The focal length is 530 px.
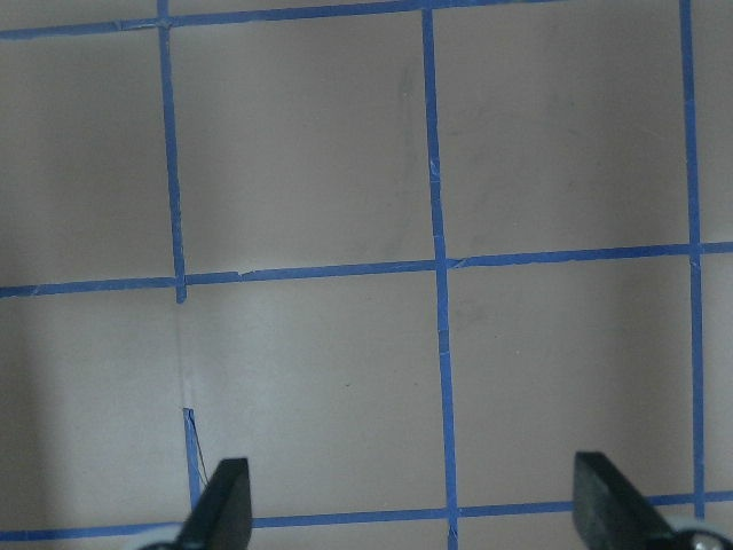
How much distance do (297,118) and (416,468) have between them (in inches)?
13.78

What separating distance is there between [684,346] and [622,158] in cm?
18.8

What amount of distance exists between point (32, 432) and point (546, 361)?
1.638ft

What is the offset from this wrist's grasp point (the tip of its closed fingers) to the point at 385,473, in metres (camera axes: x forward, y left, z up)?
(0.350, -0.001, -0.135)

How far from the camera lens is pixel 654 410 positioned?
0.51m

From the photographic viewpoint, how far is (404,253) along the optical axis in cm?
49.8

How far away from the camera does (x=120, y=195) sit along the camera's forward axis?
49.6cm

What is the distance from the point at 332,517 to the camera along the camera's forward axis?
0.51 m

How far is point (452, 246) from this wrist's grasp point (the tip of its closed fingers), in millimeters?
354

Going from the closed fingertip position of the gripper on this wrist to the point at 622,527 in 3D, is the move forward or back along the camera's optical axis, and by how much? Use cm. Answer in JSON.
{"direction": "back", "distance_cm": 4.2}

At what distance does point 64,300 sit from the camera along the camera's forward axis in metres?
0.50

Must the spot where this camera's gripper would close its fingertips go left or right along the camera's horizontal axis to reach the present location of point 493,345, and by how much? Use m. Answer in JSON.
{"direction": "right", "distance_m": 0.103}

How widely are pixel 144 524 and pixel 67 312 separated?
219mm

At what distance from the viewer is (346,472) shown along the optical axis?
1.672 ft

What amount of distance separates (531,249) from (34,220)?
0.47 metres

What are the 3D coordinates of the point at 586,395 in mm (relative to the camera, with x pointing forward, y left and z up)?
(505, -204, -119)

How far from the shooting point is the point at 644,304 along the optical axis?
1.639 feet

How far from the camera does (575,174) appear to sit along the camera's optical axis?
49.3 cm

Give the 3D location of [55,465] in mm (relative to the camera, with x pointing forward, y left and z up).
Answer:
(510, 308, -189)

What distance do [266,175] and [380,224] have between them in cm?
11.6

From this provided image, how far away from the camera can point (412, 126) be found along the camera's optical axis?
0.49 m

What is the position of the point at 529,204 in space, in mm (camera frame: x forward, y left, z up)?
(495, -146, 63)
